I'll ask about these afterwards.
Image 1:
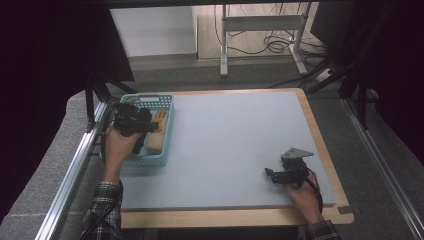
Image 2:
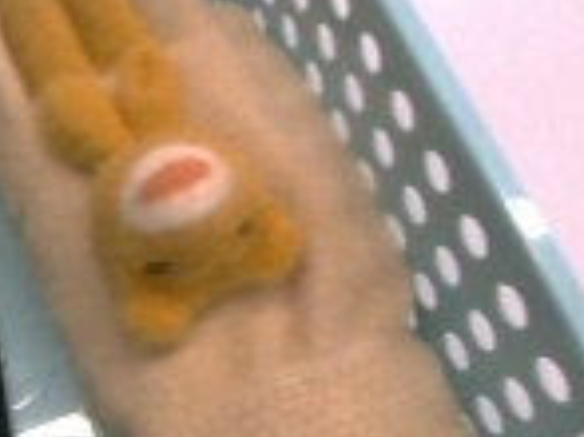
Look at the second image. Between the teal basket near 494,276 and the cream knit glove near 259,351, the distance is 2 in.
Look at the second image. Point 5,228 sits 9 in from the camera.
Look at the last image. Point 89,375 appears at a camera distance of 7 in.
